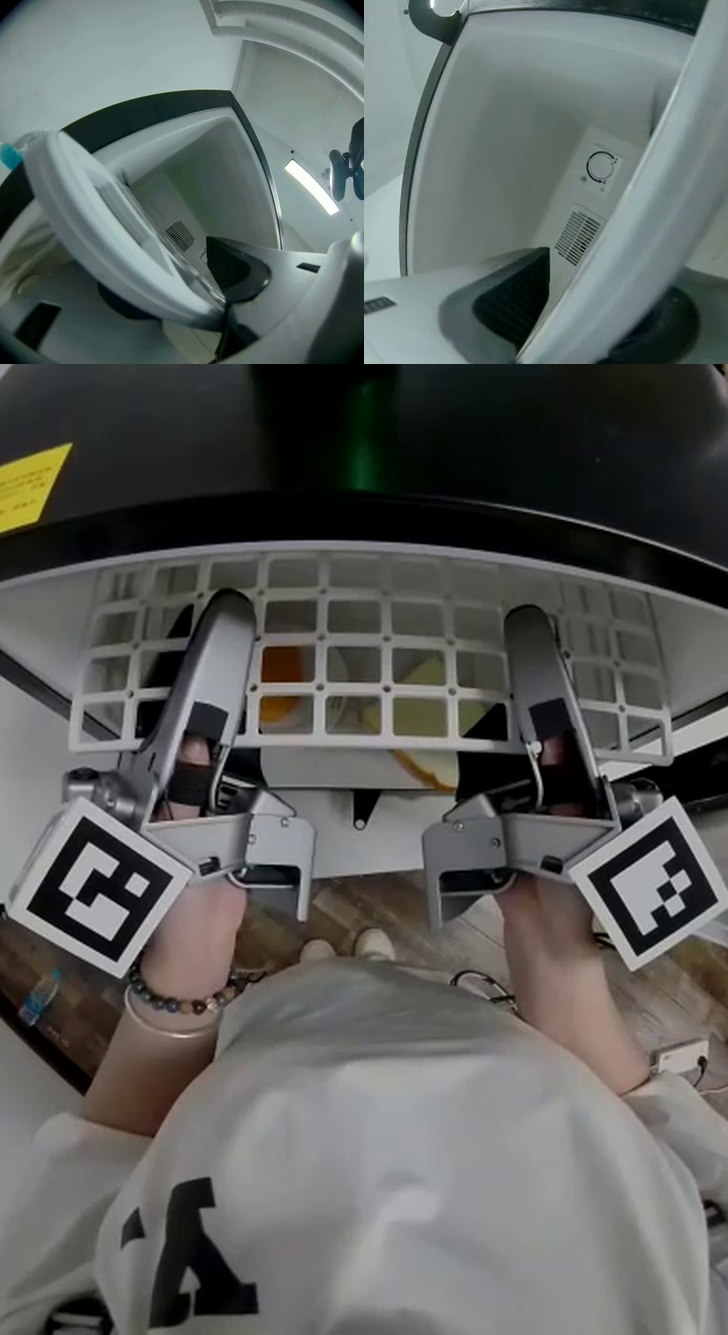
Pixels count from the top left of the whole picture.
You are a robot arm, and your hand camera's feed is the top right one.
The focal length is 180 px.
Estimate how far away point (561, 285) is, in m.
0.28
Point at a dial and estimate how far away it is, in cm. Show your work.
Location: (603, 169)
Edges: (593, 180), (607, 151)
Span in the image = sqrt((607 - 593)^2 + (180 - 151)^2) = 32 px
Real span ≈ 4.6 cm
Depth = focal length * real span / span in the image = 180 * 4.6 / 32 = 25.9 cm
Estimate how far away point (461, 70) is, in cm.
9.0
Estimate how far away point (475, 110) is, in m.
0.11
